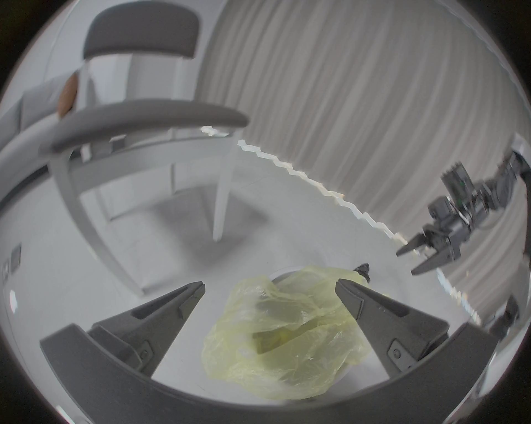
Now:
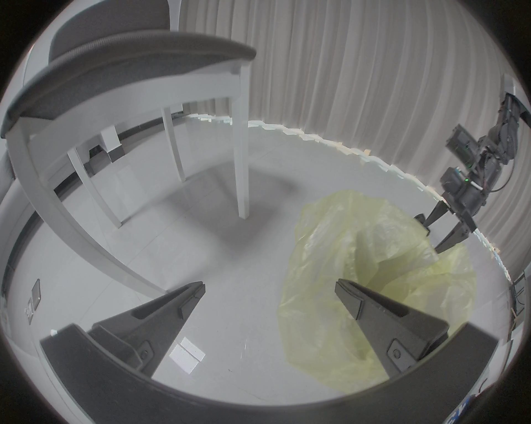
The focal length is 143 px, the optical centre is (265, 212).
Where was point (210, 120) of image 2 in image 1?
[211, 134]
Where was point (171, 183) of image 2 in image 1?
[161, 192]
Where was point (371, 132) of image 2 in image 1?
[351, 179]
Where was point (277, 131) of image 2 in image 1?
[269, 161]
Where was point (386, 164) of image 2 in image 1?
[359, 211]
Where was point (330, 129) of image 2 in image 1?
[315, 170]
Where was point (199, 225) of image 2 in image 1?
[178, 238]
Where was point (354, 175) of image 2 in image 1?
[325, 217]
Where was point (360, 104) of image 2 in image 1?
[346, 153]
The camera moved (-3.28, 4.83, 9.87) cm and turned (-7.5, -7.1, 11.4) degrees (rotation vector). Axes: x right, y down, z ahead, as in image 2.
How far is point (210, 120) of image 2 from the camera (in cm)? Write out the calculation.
In image 1: (211, 134)
Lens distortion: too large to triangulate
Depth by eye ≈ 147.1 cm
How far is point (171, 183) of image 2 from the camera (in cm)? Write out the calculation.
In image 1: (161, 192)
Lens distortion: too large to triangulate
Depth by eye ≈ 58.1 cm
